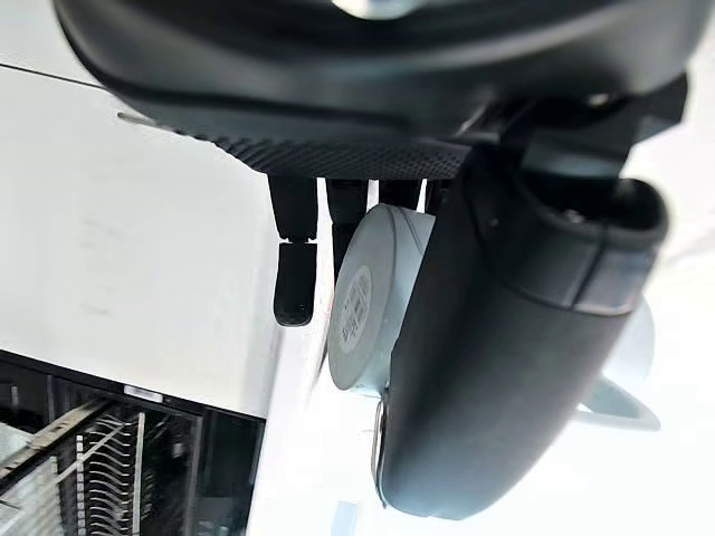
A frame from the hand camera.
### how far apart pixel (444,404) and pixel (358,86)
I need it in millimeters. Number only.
49

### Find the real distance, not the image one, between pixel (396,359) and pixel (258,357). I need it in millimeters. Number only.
407

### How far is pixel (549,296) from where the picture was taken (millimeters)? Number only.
42

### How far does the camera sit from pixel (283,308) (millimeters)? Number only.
139

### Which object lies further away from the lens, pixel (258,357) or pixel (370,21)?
pixel (258,357)

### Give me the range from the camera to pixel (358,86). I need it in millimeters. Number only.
43

